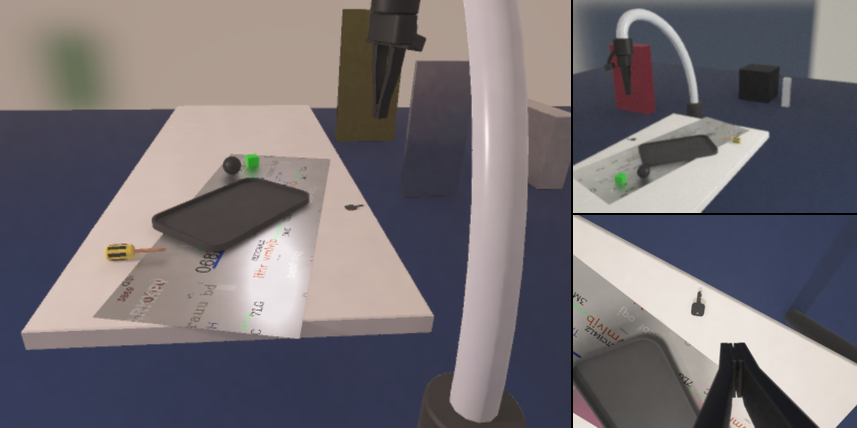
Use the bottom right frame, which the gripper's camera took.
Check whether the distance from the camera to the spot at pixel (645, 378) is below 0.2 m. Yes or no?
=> No
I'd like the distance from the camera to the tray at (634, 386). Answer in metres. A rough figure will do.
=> 0.34 m
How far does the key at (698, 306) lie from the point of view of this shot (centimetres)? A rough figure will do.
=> 29 cm
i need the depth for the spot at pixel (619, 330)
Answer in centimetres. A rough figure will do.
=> 31 cm
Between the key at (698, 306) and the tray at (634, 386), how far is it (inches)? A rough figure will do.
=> 7 in
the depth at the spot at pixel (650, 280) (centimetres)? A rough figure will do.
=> 29 cm
